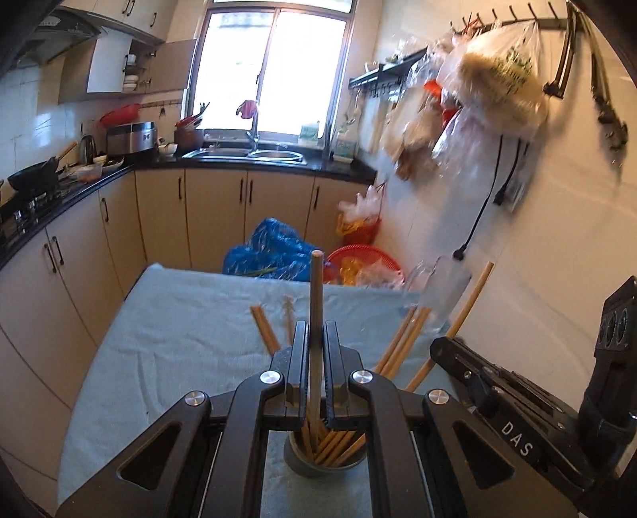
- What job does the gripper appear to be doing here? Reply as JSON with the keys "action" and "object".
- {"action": "gripping a stick at a holder, either taking it out or putting it in", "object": "wooden stick"}
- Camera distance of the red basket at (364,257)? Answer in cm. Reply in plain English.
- The depth of the red basket at (364,257) is 95.6 cm.
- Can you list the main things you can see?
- gripper, wooden sticks, holder, table cover, glass mug, plastic bags, sink, window, cabinets, pan
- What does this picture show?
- A black two-jawed gripper holds a wooden stick upright over a holder of similar sticks on a light blue covered table, in a kitchen with beige cabinets, a sink under a window and plastic bags hanging on the wall.
